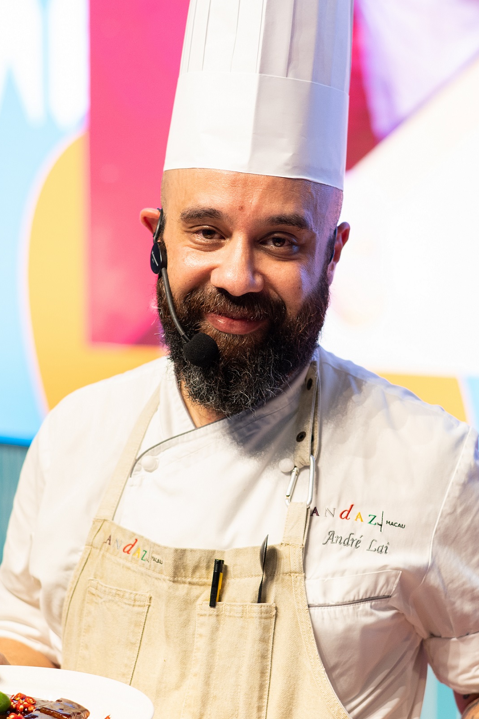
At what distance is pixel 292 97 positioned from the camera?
1.44 metres

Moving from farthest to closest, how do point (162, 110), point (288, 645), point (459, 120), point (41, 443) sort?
1. point (162, 110)
2. point (459, 120)
3. point (41, 443)
4. point (288, 645)

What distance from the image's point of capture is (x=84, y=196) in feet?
12.8

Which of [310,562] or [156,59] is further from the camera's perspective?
[156,59]

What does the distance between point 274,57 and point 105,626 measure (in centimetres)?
70

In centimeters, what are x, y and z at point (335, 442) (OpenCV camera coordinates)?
(11, 10, 141)

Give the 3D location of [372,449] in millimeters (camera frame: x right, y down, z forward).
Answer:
(154, 104, 1388)

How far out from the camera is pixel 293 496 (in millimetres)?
1370

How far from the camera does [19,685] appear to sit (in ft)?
4.34

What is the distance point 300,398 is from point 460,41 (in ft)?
6.08

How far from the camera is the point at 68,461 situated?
1.51 m

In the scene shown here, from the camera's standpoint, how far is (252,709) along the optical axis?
128cm

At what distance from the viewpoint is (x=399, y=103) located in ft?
10.3

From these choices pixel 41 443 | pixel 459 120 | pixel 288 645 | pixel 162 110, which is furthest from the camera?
pixel 162 110

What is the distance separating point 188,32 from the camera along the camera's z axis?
151 cm

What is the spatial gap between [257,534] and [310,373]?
21cm

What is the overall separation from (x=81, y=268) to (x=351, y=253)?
41.8 inches

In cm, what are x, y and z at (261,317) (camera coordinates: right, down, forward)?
(2, -5, 133)

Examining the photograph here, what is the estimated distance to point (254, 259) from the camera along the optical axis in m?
1.31

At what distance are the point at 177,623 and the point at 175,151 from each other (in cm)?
56

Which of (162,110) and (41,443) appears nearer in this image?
(41,443)

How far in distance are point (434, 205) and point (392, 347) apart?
0.39 metres

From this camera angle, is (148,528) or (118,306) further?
(118,306)
